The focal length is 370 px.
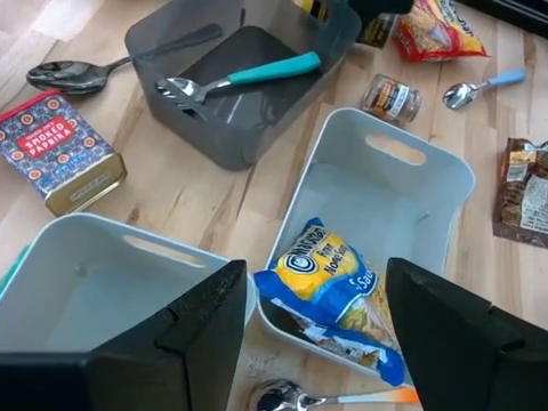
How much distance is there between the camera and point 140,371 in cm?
4.5

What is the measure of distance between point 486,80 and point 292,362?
43.8 cm

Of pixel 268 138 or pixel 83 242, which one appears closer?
pixel 83 242

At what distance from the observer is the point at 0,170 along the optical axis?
316mm

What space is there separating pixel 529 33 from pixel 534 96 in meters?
0.132

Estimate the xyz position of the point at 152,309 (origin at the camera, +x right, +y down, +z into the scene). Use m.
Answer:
(-0.095, 0.082, 0.292)

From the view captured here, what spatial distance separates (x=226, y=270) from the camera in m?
0.098

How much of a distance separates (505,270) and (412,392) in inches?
6.56

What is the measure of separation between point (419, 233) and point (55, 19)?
1.412 ft

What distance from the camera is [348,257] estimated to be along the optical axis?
0.276m

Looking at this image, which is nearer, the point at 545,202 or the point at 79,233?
the point at 79,233

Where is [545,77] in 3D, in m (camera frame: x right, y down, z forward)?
(0.390, -0.185, 0.517)

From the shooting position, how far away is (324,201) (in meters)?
0.361

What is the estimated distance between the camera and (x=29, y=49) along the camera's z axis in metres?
0.368

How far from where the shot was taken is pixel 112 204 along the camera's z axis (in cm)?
32.3

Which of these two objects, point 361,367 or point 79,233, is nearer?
point 361,367

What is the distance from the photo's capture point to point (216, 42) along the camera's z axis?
0.412m

